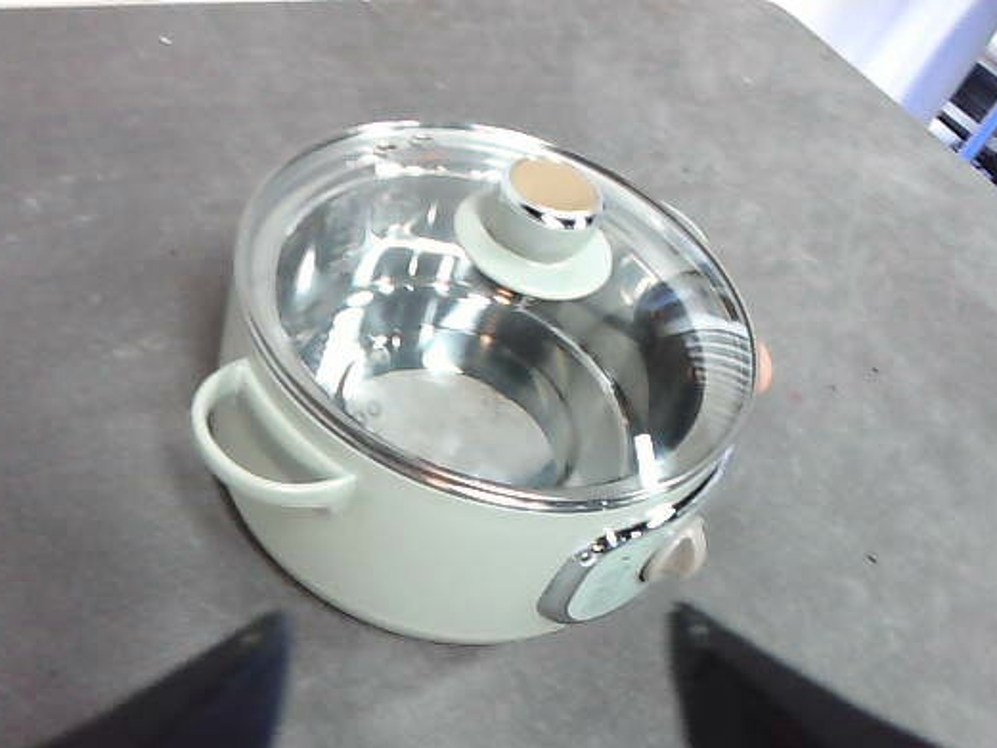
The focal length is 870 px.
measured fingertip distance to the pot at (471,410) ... 381 millimetres.
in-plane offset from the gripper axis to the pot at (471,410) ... Left by 4 millimetres; down by 79 millimetres.
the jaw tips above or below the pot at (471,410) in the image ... Below.
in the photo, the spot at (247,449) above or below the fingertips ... Above.
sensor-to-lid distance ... 513 millimetres.
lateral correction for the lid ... Right.
